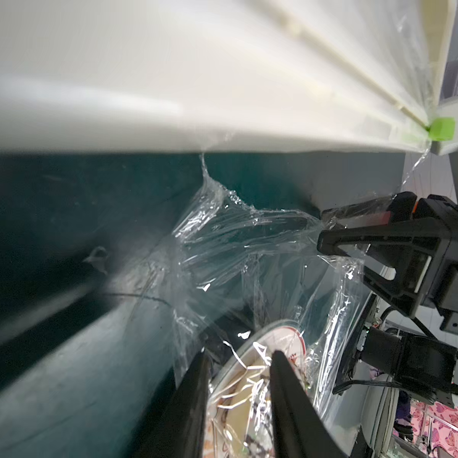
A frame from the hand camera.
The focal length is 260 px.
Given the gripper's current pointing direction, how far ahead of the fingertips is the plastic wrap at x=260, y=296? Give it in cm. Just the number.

7.8

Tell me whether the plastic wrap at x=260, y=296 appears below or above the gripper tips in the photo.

above

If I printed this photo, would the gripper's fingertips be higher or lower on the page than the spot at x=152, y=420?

higher

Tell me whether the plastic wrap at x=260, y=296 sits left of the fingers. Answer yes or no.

no

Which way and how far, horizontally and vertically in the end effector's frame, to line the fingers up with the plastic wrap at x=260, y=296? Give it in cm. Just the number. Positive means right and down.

1.4, 3.7

